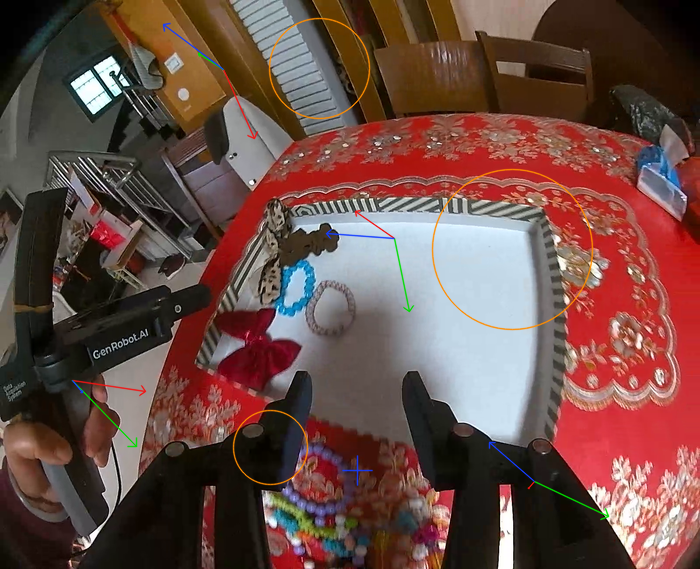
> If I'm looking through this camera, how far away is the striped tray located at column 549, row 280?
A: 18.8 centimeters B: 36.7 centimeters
A
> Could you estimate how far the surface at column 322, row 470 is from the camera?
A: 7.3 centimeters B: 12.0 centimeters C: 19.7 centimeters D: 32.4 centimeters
C
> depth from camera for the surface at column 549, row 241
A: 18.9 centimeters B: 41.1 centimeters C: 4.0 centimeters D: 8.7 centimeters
A
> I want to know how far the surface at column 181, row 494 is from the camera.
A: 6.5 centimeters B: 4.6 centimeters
B
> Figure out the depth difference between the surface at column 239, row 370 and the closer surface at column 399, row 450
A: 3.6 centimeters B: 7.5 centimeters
A
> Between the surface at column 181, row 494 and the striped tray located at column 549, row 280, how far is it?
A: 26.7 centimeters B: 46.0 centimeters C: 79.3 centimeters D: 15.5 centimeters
A
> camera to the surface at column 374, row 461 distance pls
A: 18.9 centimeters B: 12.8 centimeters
A
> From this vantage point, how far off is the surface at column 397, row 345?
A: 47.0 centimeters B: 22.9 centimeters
B
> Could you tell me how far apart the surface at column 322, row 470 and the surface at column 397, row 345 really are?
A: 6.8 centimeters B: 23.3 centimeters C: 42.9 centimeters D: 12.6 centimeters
D
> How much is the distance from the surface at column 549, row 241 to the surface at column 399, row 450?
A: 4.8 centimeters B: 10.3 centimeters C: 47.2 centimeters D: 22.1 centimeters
D
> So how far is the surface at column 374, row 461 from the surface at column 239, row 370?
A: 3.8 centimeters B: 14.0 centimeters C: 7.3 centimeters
B
